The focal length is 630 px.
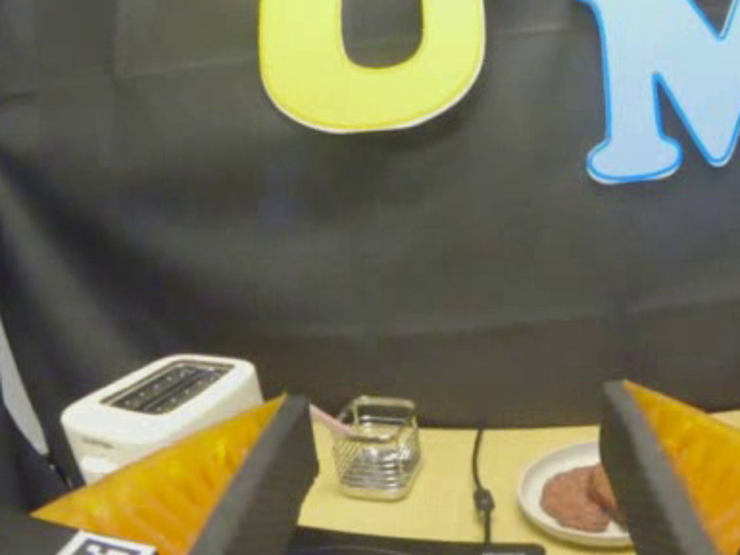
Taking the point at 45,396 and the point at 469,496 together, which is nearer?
the point at 469,496

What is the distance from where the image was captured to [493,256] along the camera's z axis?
29.63 inches

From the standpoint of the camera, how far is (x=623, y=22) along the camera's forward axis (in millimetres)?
637

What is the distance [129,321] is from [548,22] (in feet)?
2.560

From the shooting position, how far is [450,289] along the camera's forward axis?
30.61 inches

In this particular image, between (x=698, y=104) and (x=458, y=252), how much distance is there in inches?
14.47

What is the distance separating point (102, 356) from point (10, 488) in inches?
13.27

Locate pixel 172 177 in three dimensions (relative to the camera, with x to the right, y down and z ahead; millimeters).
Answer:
(-282, -148, 827)

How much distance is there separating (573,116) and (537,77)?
7.0 centimetres

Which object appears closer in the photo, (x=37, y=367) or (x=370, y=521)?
(x=370, y=521)

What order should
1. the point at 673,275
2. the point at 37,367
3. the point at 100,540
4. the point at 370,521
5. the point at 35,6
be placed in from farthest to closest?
the point at 37,367
the point at 35,6
the point at 673,275
the point at 370,521
the point at 100,540

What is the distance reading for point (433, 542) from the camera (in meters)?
0.493

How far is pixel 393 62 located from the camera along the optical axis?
73.0cm

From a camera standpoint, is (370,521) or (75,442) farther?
(370,521)

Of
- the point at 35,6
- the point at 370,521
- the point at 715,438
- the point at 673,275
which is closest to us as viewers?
the point at 715,438

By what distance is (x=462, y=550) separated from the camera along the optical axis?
0.479 meters

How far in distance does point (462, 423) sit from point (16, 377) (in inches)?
30.17

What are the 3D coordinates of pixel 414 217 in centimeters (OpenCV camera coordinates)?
(5.5, -8.4, 76.3)

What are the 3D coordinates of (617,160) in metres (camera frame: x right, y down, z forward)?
(0.300, -0.152, 0.687)

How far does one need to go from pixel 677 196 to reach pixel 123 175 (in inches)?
29.85

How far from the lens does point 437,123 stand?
723mm

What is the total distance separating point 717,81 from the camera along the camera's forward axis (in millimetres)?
627

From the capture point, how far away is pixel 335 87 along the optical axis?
2.435 feet
